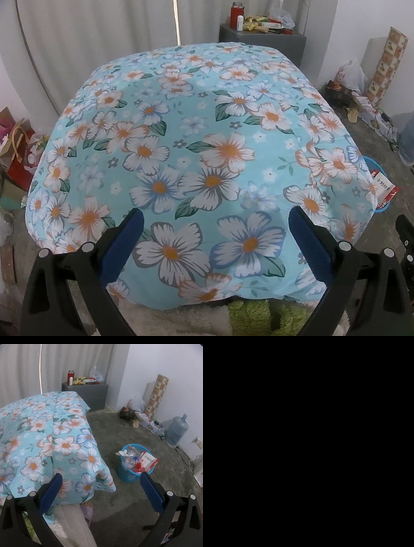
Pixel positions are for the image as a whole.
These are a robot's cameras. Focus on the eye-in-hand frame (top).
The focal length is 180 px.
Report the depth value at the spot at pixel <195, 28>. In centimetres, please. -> Approximately 90.1 cm.
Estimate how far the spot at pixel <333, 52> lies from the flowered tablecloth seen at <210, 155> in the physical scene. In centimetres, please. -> About 139.9 cm apart.
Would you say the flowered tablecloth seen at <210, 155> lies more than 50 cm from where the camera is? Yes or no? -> no
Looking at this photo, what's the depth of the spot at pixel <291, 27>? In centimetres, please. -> About 91.7 cm.
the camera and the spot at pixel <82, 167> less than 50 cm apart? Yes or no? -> yes
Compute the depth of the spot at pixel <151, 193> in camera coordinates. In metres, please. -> Roughly 0.206 m.
